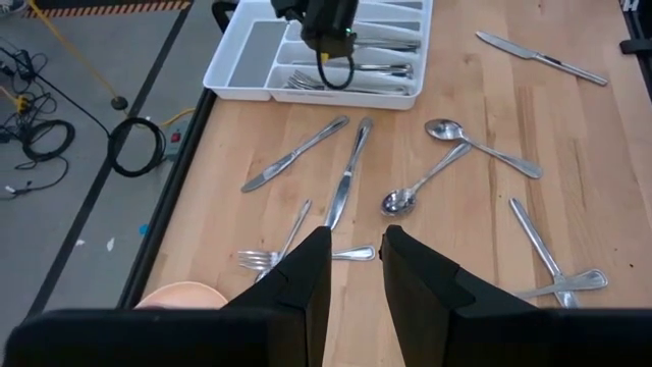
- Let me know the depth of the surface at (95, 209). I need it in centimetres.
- 162.3 centimetres.
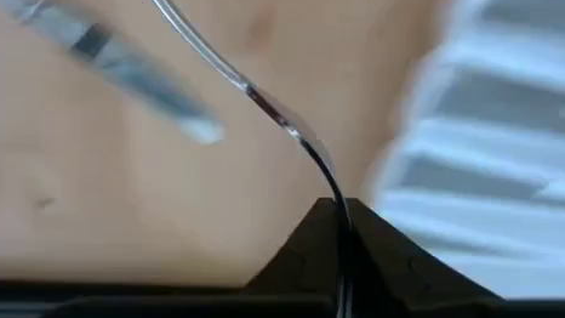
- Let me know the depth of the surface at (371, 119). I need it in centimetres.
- 23.1 centimetres.
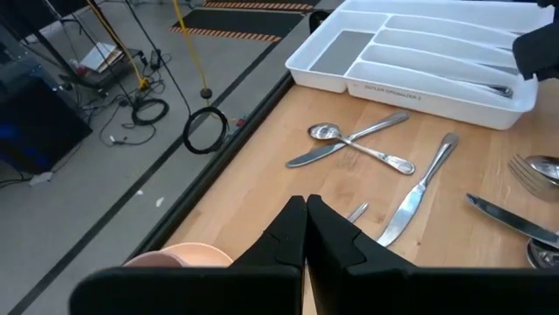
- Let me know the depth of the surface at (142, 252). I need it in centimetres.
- 38.0 centimetres.
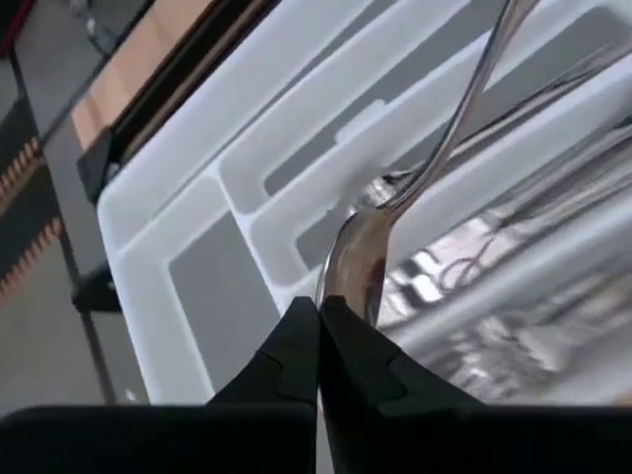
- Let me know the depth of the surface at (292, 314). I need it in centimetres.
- 9.1 centimetres.
